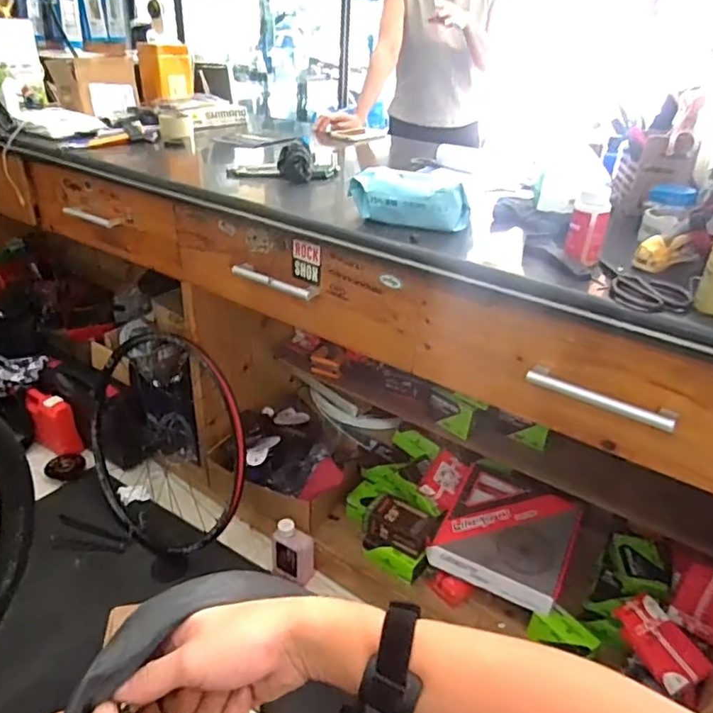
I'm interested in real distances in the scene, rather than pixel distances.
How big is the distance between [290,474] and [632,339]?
2.876ft

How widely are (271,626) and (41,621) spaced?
50.35 inches

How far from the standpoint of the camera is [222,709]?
0.377 m

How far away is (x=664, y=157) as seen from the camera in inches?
37.45

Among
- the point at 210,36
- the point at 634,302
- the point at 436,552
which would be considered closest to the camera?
the point at 634,302

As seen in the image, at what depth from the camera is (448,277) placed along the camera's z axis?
32.82 inches

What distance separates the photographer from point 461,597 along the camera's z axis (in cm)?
118.2

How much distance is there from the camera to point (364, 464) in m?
1.449

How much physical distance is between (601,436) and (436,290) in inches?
12.26

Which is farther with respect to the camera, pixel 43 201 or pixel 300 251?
pixel 43 201

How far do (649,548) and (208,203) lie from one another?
112.4 centimetres

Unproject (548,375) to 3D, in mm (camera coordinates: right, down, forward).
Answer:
(264, 26, 789)

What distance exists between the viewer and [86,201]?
1.355m

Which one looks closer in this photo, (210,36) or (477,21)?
(477,21)

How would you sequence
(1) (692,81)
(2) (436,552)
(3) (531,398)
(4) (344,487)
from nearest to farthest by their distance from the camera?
(3) (531,398) < (2) (436,552) < (4) (344,487) < (1) (692,81)

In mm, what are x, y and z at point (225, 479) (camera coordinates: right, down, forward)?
(-342, 320, 1464)

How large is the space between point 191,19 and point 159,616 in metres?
2.629

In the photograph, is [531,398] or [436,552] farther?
[436,552]

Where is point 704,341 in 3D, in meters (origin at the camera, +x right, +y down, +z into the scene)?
(0.401, -0.017, 0.662)

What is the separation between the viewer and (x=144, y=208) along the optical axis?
1228mm

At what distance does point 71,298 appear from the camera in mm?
1860

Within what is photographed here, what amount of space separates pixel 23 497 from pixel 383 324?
0.717 m

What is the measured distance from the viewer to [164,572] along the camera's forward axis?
53.92 inches
